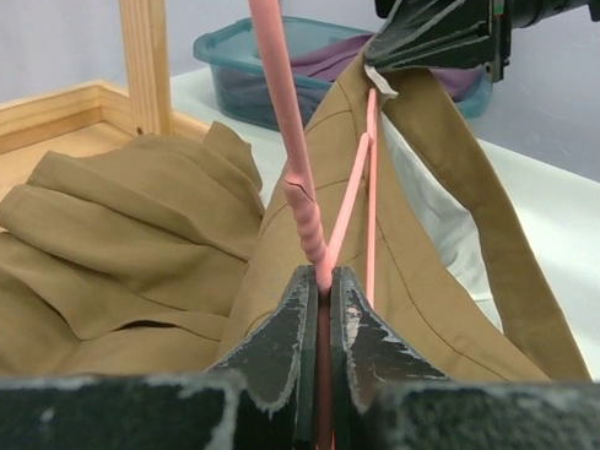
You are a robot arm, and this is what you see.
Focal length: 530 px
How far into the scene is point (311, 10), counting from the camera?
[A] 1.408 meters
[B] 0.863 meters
[B]
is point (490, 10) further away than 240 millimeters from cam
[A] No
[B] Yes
[B]
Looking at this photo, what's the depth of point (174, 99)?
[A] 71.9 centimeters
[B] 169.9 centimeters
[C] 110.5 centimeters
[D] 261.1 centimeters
[A]
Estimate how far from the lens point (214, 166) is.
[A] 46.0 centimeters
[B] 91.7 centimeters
[A]
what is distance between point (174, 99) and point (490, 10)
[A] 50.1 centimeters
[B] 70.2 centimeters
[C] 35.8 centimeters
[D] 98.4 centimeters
[A]
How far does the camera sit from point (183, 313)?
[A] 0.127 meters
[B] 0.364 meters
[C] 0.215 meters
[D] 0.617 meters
[B]
